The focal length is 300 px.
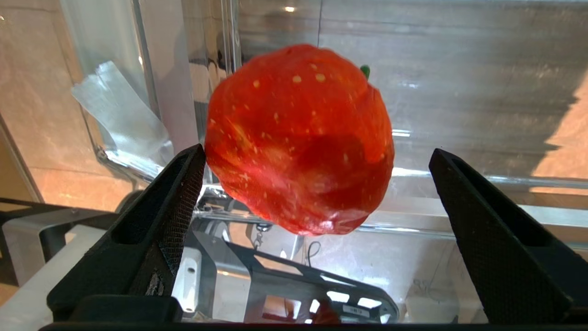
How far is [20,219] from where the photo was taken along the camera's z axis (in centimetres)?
45.3

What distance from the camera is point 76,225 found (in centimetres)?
46.6

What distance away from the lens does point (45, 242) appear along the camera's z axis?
1.483 ft

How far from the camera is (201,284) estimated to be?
463 millimetres
